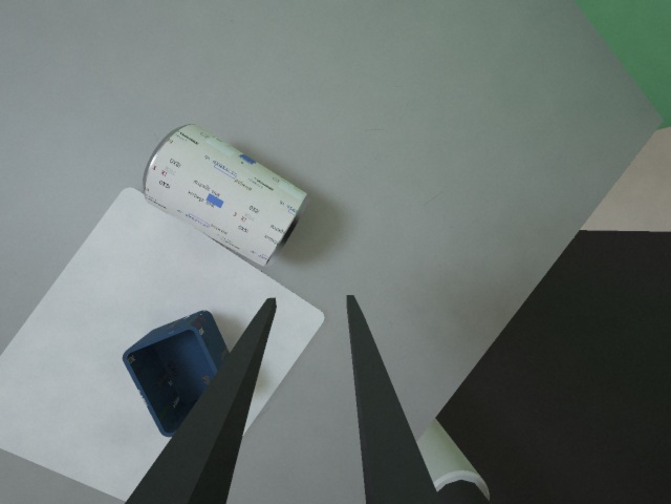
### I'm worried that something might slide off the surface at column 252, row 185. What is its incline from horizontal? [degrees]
27

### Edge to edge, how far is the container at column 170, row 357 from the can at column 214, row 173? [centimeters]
7

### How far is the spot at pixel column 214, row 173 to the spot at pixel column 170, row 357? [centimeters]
19

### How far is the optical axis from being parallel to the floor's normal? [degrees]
11

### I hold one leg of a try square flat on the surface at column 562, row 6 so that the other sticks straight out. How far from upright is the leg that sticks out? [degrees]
0

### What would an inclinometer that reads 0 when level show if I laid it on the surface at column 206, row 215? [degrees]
34

